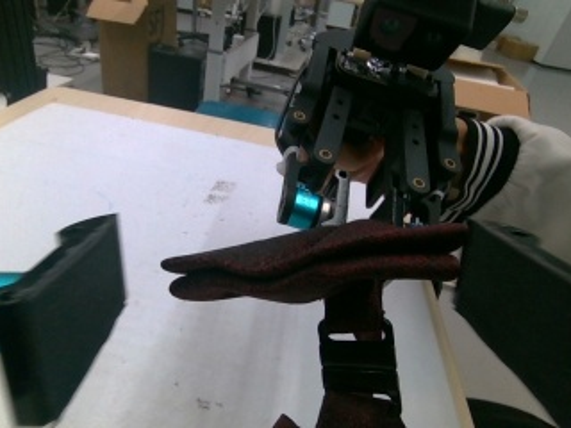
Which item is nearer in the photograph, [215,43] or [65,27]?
[215,43]

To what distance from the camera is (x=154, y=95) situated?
2.171 m

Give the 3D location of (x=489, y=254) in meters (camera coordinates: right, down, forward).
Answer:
(0.044, 0.009, 0.087)

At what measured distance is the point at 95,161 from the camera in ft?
1.418

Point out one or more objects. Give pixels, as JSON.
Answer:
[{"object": "black buckled strap", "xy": [354, 355]}, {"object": "tie", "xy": [318, 259]}]

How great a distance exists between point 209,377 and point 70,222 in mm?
202

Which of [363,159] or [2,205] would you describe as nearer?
[363,159]

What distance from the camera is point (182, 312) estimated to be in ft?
0.940

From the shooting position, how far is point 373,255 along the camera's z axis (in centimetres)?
10.4

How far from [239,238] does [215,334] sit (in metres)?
0.115

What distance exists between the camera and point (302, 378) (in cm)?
26.4

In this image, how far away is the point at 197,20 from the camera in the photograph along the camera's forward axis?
3934mm

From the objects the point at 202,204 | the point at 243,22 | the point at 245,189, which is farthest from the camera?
the point at 243,22

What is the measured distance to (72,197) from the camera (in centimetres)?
37.1

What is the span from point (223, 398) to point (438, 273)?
196 mm

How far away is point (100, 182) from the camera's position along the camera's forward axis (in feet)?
1.318

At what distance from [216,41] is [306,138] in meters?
1.978

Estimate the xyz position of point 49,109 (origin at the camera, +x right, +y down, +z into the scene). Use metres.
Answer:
(-0.337, -0.149, 0.521)
